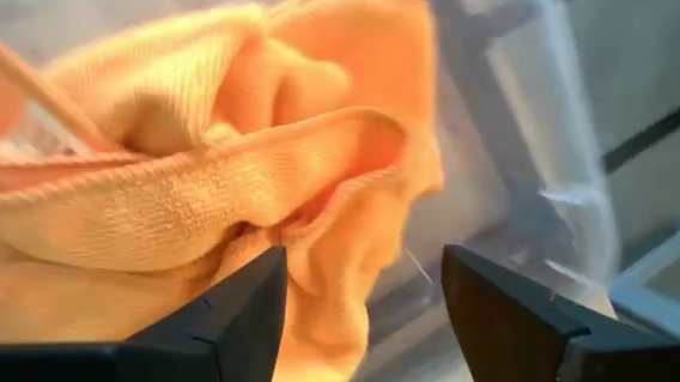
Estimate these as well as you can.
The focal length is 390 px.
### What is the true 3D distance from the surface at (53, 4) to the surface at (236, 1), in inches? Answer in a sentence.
The surface at (53, 4) and the surface at (236, 1) sit about 4.3 inches from each other.

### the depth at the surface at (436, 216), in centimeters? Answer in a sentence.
Seen from the camera, the surface at (436, 216) lies at a depth of 29.9 centimeters.

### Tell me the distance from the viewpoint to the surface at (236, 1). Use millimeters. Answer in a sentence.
In camera coordinates, the surface at (236, 1) has a depth of 248 millimeters.

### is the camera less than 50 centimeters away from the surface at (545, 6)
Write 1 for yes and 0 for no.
1

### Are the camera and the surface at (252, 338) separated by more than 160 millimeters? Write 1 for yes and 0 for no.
0

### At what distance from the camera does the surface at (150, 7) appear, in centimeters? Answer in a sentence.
The surface at (150, 7) appears at a camera distance of 24.0 centimeters.

